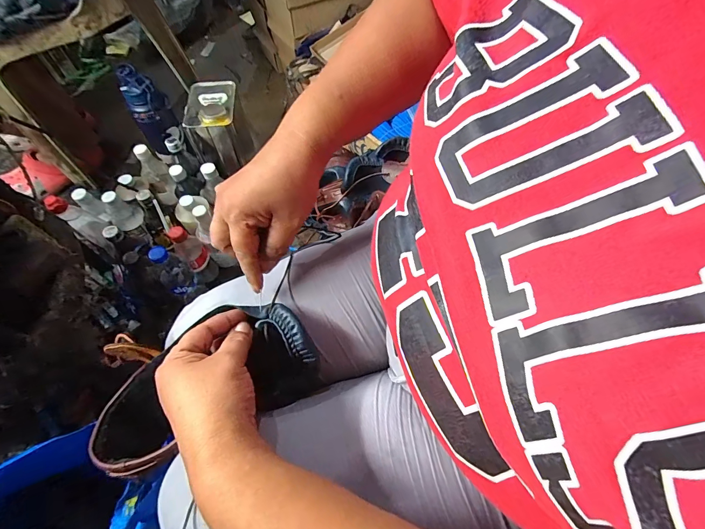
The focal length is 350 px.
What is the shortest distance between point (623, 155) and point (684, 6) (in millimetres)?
49

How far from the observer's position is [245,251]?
0.945ft

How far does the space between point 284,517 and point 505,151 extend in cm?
21.2

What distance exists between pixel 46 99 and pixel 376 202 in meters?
1.026

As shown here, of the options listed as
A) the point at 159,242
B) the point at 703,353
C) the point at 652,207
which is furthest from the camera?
the point at 159,242

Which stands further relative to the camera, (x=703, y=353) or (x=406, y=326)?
(x=406, y=326)

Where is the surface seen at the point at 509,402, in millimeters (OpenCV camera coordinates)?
(64, 56, 141)

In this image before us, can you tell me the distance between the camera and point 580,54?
142 millimetres

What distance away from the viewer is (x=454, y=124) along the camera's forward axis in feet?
0.566

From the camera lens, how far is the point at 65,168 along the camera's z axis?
2.956ft

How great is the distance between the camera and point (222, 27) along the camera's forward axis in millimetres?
1361

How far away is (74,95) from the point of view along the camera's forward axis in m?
1.196

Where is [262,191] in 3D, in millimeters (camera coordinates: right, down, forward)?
(-69, -56, 266)

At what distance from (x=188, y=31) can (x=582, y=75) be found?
1526 mm

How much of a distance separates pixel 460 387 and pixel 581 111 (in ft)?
0.494

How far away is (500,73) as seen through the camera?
161mm

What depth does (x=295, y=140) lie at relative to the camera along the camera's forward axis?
0.276 m

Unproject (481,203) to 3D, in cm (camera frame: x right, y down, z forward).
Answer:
(6.1, -2.9, 16.4)

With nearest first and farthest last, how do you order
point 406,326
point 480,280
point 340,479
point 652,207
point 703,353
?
point 703,353
point 652,207
point 480,280
point 406,326
point 340,479

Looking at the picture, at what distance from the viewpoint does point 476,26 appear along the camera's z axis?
0.171 m

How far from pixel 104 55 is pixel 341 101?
4.632 ft

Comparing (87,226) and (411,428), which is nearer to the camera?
(411,428)

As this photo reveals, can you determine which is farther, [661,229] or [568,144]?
[568,144]
